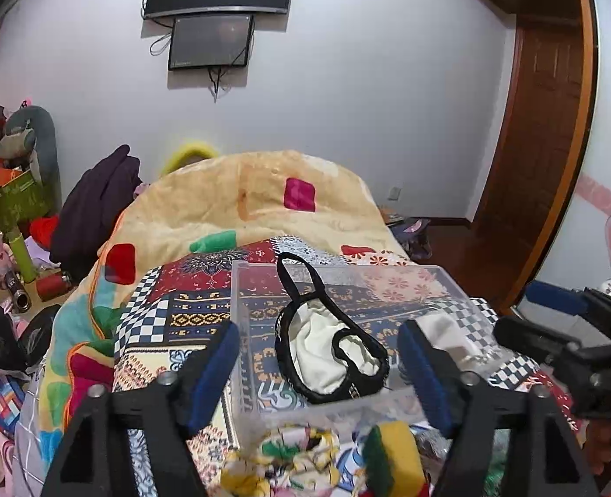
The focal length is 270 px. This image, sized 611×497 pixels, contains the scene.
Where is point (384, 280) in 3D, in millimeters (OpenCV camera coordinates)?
(97, 40, 320)

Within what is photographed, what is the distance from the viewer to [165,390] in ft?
0.215

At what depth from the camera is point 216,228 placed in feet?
1.896

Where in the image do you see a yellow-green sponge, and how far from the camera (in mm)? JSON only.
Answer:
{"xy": [389, 458], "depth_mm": 136}

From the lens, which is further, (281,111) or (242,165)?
(281,111)

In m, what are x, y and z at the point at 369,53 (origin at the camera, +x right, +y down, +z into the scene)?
(0.347, -1.114, 1.204)

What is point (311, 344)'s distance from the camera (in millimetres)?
256

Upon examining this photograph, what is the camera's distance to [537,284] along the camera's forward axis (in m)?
0.154

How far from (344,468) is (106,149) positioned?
1651 millimetres

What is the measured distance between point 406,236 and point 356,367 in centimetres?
131.3

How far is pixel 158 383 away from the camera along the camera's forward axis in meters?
0.068

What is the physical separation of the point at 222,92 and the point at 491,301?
1.882m

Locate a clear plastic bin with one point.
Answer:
[424, 279]

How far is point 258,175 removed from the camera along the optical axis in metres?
0.656

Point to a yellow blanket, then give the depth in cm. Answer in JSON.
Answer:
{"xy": [241, 200], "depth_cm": 62.9}

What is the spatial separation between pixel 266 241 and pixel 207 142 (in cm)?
108.6

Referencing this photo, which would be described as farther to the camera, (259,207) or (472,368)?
(259,207)

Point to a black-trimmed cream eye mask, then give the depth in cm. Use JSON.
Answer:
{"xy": [324, 353], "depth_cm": 24.3}

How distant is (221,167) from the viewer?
0.656m

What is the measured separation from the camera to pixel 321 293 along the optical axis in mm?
276

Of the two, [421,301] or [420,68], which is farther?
[420,68]
